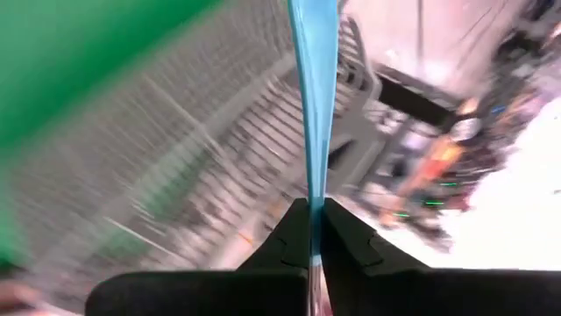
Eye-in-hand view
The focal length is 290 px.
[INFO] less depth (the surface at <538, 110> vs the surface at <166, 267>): the surface at <166, 267>
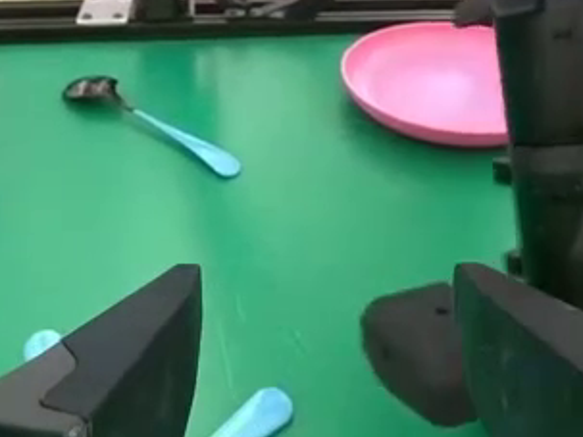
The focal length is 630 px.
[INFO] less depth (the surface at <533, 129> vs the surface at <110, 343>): the surface at <110, 343>
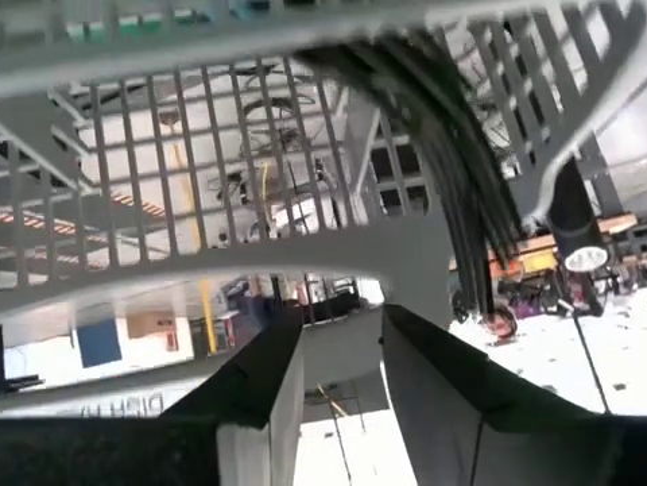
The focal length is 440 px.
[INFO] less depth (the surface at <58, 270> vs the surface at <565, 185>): the surface at <58, 270>
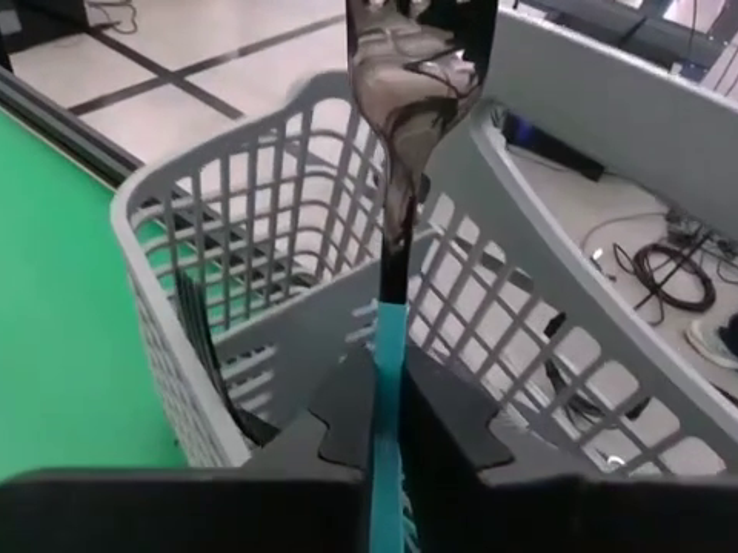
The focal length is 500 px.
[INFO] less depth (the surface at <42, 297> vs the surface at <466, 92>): the surface at <466, 92>
